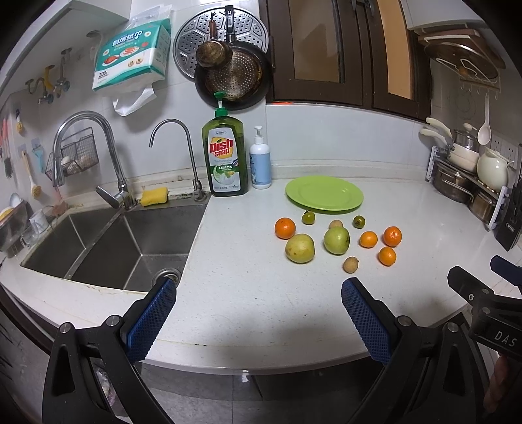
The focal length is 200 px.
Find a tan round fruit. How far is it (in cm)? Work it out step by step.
Position in the image: (299, 249)
Edge pixels: (285, 248), (314, 248)
Apparent span = 314 - 285 = 29 px
Actual span ≈ 4.8 cm
Distance = focal length · actual span / apparent span = 200 · 4.8 / 29 = 33.1 cm
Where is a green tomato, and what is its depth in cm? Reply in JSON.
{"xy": [309, 217], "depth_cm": 41.8}
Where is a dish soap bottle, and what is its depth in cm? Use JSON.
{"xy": [223, 134], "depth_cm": 46.9}
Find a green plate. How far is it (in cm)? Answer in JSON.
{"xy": [316, 192], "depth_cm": 55.4}
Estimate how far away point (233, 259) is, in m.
0.35
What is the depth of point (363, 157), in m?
0.63
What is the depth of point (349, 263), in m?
0.30
